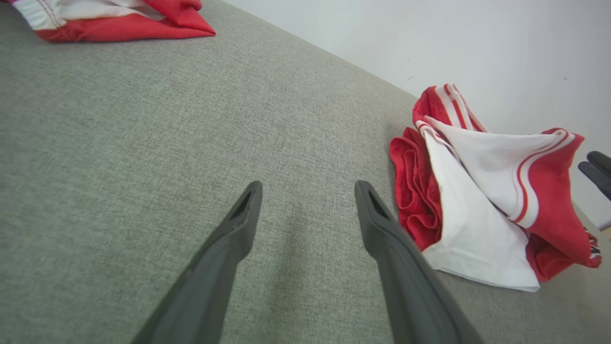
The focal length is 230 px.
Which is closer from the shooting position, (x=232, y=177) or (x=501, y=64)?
(x=232, y=177)

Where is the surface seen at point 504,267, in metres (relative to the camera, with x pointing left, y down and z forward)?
(-0.158, 0.065, 0.174)

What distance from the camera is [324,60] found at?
0.30 meters

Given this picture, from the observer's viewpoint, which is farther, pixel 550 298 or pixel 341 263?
pixel 550 298

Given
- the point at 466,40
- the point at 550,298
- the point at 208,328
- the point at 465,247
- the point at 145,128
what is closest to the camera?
the point at 208,328

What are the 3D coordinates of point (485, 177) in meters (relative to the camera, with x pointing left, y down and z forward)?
(-0.152, -0.005, 0.189)

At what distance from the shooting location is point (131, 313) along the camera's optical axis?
0.09 metres

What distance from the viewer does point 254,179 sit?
0.471 ft

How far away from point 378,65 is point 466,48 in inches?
7.98

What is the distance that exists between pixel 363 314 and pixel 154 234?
0.381 ft

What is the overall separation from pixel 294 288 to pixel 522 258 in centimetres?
20.3

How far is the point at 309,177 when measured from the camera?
0.530 feet

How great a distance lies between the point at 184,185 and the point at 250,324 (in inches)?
3.08

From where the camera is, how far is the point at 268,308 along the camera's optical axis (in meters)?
0.11

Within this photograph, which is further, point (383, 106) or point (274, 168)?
point (383, 106)

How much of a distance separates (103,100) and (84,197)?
0.210 feet

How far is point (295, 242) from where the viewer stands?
0.436 feet

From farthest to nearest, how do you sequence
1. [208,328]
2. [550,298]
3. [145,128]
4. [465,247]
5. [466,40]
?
[466,40] > [550,298] > [465,247] > [145,128] > [208,328]

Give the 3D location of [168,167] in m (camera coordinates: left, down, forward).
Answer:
(0.074, -0.009, 0.126)

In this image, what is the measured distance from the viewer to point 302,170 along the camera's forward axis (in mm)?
163

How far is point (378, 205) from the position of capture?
0.09 m

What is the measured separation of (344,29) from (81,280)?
593 millimetres

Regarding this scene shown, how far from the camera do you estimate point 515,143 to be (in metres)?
0.17
